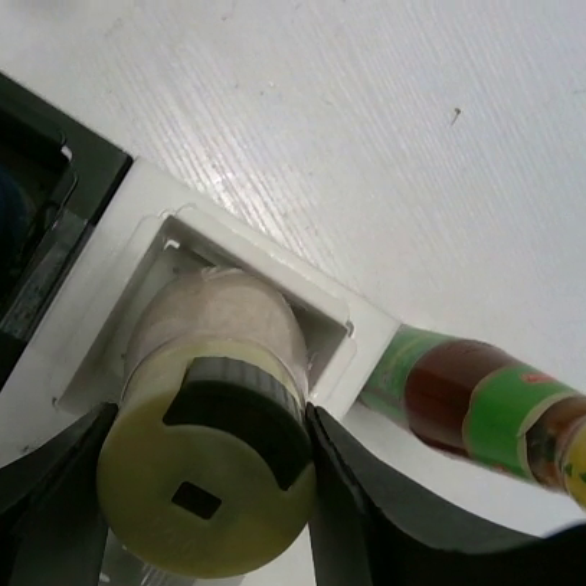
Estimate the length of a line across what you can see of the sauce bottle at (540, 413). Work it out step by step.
Real span: about 3.6 cm
Opposite edges: (513, 475), (555, 379)
Span in pixels = sqrt((555 - 513)^2 + (475 - 379)^2) = 105 px
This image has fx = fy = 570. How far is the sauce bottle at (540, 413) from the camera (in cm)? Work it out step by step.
Distance from the camera = focal length * real span / span in pixels = 570 * 3.6 / 105 = 19.5 cm
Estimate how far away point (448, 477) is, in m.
0.353
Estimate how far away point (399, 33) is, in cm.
31.2
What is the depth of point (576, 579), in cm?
3.7
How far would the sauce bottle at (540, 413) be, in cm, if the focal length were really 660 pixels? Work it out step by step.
Distance from the camera = focal length * real span / span in pixels = 660 * 3.6 / 105 = 22.6 cm
